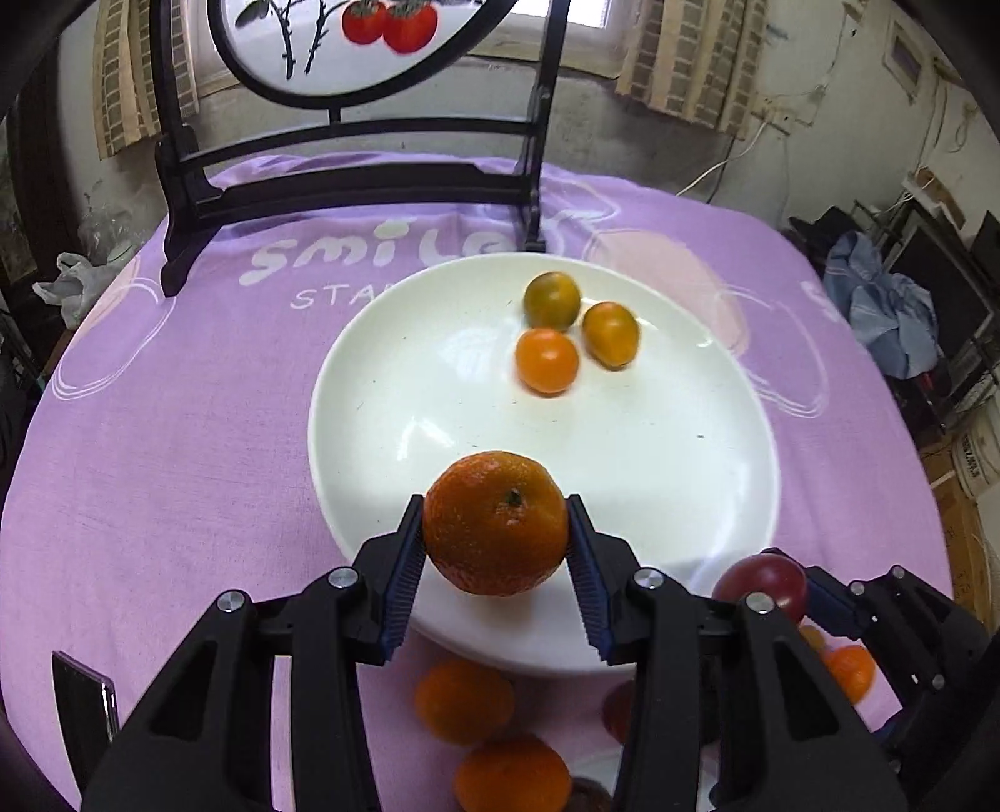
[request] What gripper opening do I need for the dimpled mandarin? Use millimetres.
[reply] about 42 millimetres
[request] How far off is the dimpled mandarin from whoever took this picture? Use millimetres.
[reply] about 100 millimetres
